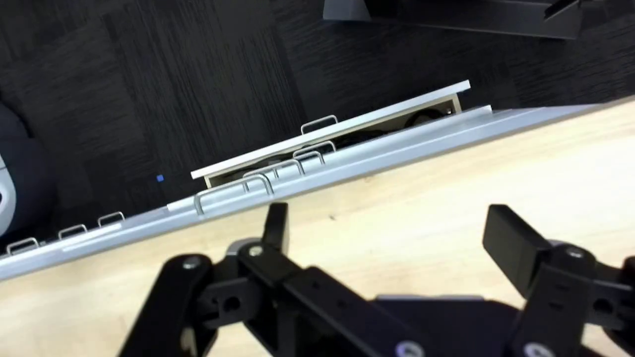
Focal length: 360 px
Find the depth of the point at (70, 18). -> 138.8 centimetres
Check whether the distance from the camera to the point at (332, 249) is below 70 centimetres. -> yes
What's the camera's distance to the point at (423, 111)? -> 93.9 centimetres
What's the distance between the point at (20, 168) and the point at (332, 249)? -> 158.3 centimetres
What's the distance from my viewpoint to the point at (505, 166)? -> 26.9 centimetres
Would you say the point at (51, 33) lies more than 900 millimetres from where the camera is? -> yes
